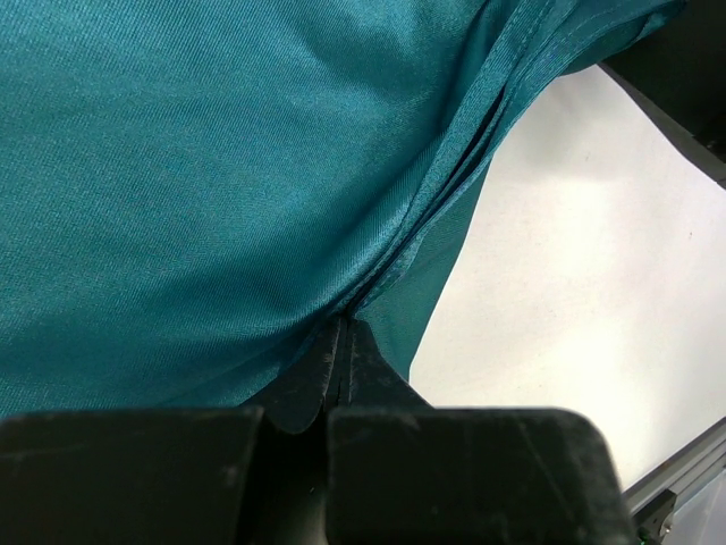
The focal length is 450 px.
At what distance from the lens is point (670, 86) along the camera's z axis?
0.154m

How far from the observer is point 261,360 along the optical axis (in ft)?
0.452

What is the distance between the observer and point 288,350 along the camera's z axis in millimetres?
142

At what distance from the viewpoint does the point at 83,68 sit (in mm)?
93

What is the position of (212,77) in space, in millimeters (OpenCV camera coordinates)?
(-38, -50, 109)

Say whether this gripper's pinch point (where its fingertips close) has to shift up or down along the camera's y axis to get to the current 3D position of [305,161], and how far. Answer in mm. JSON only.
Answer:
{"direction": "up", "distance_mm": 51}

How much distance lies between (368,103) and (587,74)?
12.8 cm

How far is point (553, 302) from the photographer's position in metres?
0.240

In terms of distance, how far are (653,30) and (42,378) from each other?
21.5cm

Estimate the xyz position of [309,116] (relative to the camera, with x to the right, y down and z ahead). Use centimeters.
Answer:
(-1.6, -4.6, 12.6)

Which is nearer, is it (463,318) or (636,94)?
(636,94)

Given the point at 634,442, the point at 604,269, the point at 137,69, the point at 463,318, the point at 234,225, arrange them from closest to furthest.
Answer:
the point at 137,69 < the point at 234,225 < the point at 463,318 < the point at 604,269 < the point at 634,442

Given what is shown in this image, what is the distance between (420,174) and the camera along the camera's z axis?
144 mm

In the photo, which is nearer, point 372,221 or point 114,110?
point 114,110

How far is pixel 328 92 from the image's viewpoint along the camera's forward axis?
0.128 metres

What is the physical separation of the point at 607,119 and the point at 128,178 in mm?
221

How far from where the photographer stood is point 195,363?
0.124m

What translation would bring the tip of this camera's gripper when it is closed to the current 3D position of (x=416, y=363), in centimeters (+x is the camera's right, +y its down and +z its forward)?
(2.8, 2.0, 4.1)

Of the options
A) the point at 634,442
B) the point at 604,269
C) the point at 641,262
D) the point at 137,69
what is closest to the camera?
the point at 137,69

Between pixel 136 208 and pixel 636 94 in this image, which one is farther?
pixel 636 94

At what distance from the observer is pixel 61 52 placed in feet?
0.298

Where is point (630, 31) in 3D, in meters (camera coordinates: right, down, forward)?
(0.092, -0.087, 0.154)

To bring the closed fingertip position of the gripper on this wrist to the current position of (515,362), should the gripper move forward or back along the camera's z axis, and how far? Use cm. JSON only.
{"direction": "forward", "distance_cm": 8.6}

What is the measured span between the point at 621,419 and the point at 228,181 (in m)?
0.358

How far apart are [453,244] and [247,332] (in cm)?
8.4

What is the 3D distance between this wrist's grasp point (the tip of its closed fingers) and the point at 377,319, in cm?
1.2

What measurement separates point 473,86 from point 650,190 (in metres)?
0.193
